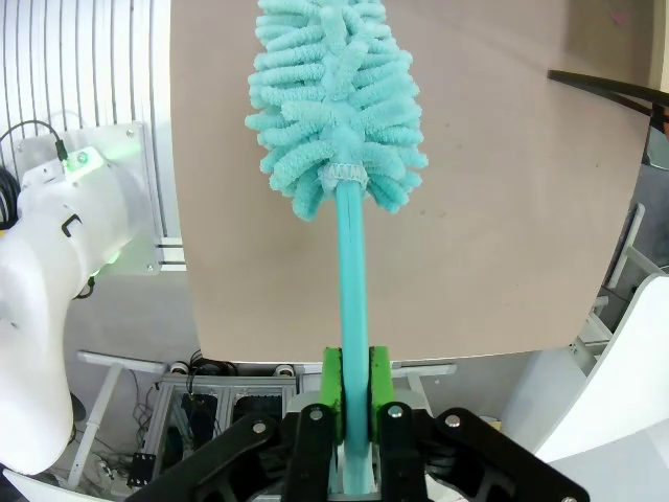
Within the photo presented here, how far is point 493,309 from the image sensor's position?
0.462 meters

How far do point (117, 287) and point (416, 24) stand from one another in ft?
5.375

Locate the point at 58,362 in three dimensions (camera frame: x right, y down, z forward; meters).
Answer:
(-0.258, 0.097, 0.298)

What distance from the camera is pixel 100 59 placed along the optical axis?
41.0 cm

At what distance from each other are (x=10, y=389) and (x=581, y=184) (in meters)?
0.623

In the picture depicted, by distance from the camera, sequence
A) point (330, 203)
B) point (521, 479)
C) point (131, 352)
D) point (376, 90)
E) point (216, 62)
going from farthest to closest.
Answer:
point (131, 352) > point (330, 203) > point (216, 62) > point (376, 90) > point (521, 479)

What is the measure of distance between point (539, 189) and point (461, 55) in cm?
17.4

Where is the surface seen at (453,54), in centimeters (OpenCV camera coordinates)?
(12.4, -19.9, 31.6)

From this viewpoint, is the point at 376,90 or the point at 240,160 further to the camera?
the point at 240,160

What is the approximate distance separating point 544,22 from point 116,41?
0.519 meters

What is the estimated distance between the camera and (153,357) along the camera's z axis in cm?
173.4

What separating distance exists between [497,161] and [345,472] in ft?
1.161

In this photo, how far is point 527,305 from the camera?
1.502 ft

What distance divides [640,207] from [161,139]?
168.9 centimetres

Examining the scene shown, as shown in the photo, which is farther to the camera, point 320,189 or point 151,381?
point 151,381

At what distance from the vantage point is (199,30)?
0.307m

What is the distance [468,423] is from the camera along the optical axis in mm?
94

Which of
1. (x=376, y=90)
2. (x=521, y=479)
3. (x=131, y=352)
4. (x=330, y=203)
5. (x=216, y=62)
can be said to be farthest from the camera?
(x=131, y=352)

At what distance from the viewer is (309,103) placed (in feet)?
0.442

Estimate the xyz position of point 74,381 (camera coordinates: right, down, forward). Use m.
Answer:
(-1.486, 0.708, 1.853)

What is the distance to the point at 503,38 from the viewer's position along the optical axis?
303mm

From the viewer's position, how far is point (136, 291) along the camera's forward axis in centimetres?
155.1

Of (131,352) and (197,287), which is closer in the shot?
(197,287)
